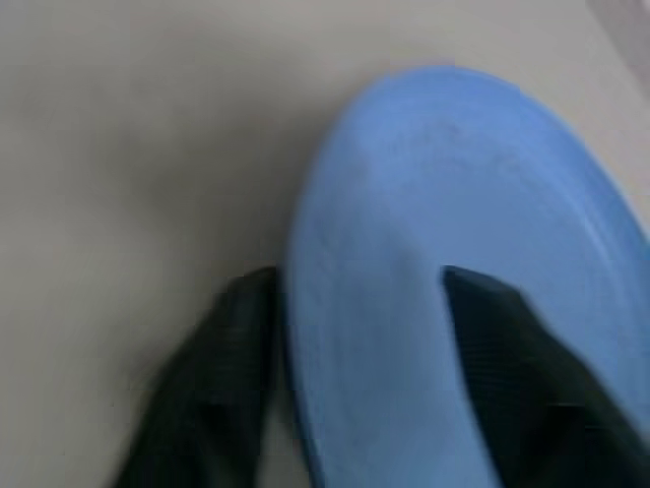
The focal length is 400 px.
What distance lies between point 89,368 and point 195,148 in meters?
0.059

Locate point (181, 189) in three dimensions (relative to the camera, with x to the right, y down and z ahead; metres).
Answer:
(-0.037, -0.015, 0.102)

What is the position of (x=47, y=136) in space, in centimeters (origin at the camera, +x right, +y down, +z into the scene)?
(-6.5, -2.6, 9.2)

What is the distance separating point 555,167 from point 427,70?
3.51 inches

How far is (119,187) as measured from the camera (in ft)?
0.314

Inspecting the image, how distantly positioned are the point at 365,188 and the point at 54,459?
0.334 ft

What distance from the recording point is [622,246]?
7.66 inches

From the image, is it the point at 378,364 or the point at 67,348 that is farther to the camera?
the point at 378,364

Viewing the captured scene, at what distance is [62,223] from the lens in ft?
0.288

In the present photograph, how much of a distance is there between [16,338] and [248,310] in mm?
46

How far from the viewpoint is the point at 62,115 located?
9.5 cm

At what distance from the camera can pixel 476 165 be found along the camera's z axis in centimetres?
16.4

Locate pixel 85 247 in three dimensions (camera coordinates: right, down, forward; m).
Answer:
(-0.054, 0.000, 0.089)

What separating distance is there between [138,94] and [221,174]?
3.1cm

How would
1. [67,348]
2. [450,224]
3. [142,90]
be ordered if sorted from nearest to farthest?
[67,348], [142,90], [450,224]

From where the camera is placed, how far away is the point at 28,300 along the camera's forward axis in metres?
0.080

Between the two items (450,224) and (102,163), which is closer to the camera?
(102,163)

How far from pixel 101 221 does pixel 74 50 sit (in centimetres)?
4.7

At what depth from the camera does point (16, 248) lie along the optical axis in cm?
8.2

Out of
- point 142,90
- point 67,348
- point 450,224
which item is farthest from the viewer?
point 450,224

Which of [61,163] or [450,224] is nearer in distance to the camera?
[61,163]

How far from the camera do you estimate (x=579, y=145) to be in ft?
0.630

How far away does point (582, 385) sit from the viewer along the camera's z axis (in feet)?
0.212
